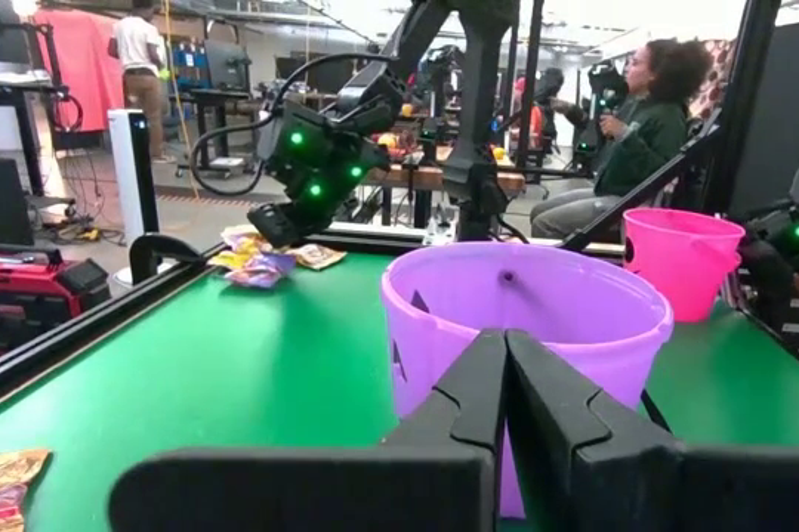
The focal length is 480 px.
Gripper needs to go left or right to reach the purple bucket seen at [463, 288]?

To center on the purple bucket seen at [463, 288], the arm must translate left.

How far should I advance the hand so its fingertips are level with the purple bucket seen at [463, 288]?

Counting only the direction the gripper points, the purple bucket seen at [463, 288] is ahead of the jaw tips by 25.3 centimeters.

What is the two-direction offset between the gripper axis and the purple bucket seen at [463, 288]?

Aligning the claw with the purple bucket seen at [463, 288] in gripper coordinates takes 1.2 centimeters to the left and 8.7 centimeters down.

